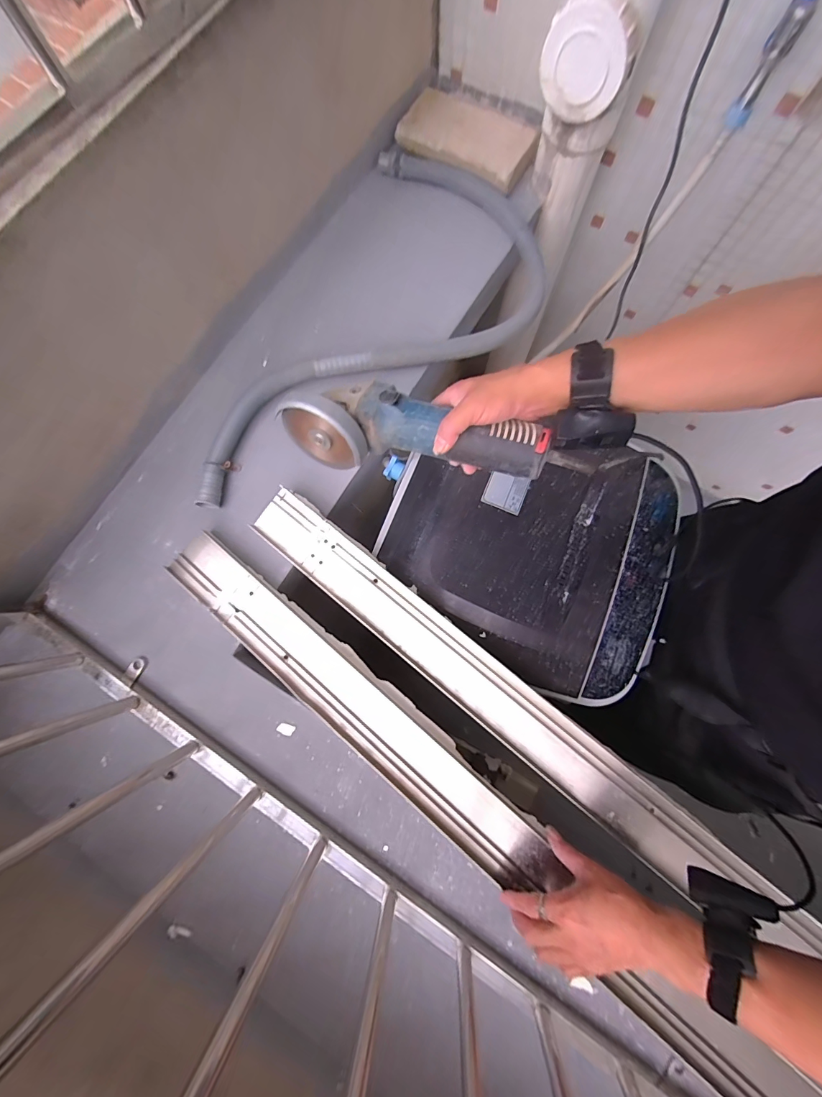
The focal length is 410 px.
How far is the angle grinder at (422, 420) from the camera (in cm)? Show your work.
Opposite edges: (283, 421), (550, 435)
Real span ≈ 29.2 cm
Span in pixels = √((550 − 283)² + (435 − 421)²) = 267 px
Distance = focal length × real span / span in pixels = 410 × 29.2 / 267 = 44.8 cm
